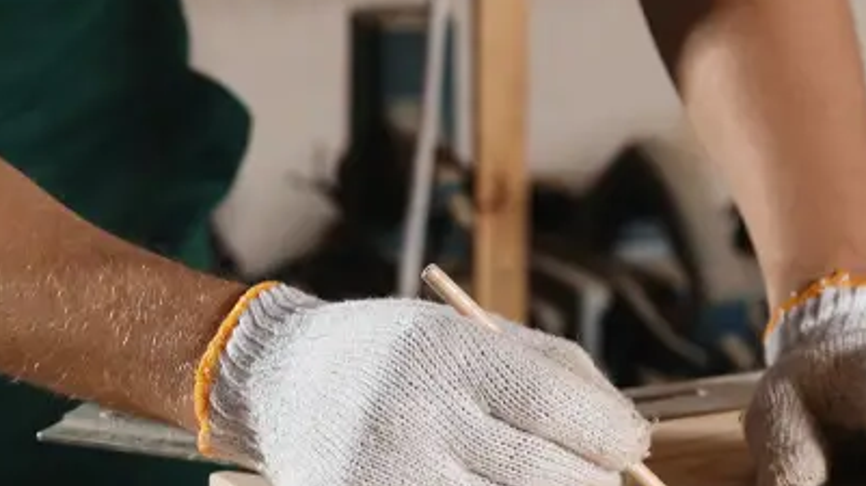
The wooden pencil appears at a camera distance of 1.3 m.
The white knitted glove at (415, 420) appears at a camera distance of 1.3 m.
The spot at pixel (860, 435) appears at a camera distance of 1.4 m.
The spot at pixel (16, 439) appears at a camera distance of 1.7 m.
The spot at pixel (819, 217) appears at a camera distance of 1.5 m.
